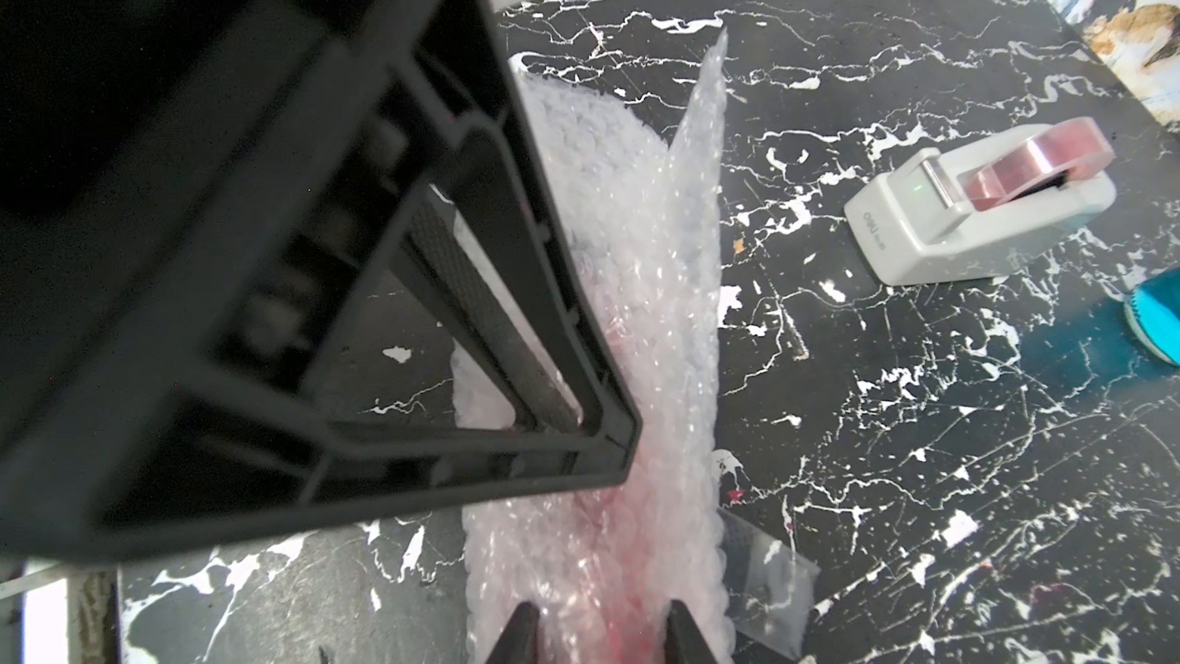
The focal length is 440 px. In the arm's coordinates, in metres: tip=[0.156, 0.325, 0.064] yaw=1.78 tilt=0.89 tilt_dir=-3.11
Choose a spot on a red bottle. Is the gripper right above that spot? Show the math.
Red bottle: pixel (620, 656)
Going straight down, the gripper lands at: (602, 623)
Offset right in the picture ≈ 0.004 m
Offset up in the picture ≈ -0.006 m
Picture right, in the arm's axes = (cos(yaw), sin(yaw)) = (cos(1.78), sin(1.78)) = (-0.208, 0.978)
Picture up, in the arm's axes = (-sin(yaw), cos(yaw)) = (-0.978, -0.208)
Move = offset right · picture right + offset up · picture up = 0.004 · (-0.208, 0.978) + (-0.006) · (-0.978, -0.208) = (0.005, 0.005) m
Goal = tip + move = (0.156, 0.325) + (0.005, 0.005) = (0.161, 0.330) m
Distance to move = √(0.005² + 0.005²) = 0.007 m
Lined up (within 0.02 m)? 0.007 < 0.02, so yes
